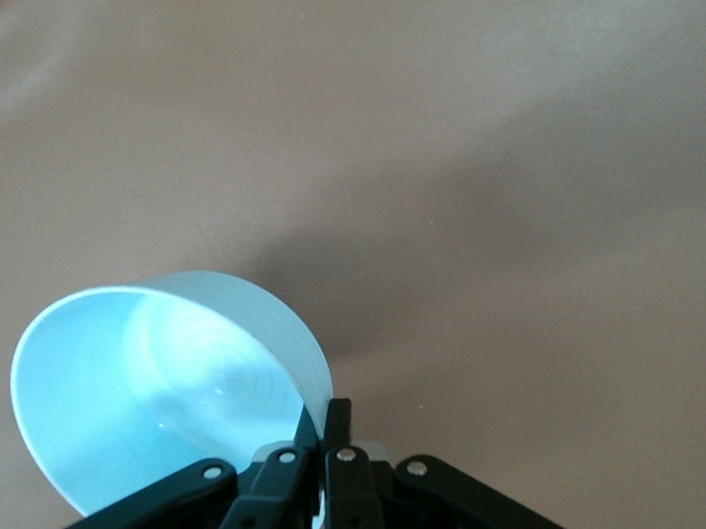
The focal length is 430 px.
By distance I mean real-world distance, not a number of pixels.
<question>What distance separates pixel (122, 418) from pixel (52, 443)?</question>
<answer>about 2.7 cm</answer>
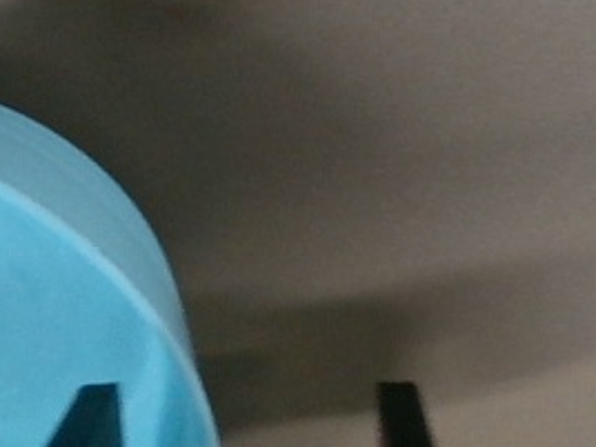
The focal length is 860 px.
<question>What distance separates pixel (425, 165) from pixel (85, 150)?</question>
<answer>about 6.2 cm</answer>
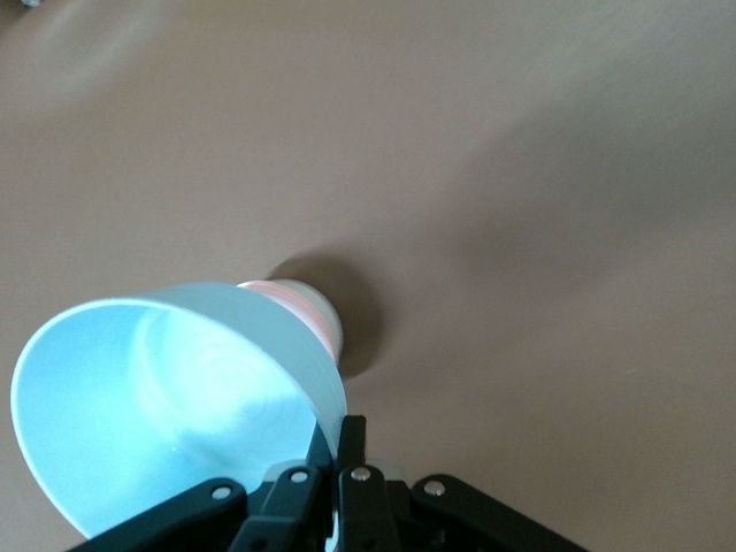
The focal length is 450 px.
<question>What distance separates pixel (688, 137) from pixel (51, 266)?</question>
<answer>about 58.0 cm</answer>
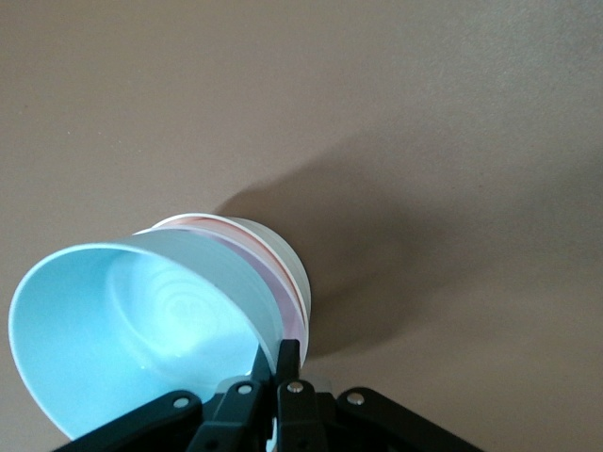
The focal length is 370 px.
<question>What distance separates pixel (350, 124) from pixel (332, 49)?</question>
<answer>about 4.2 cm</answer>
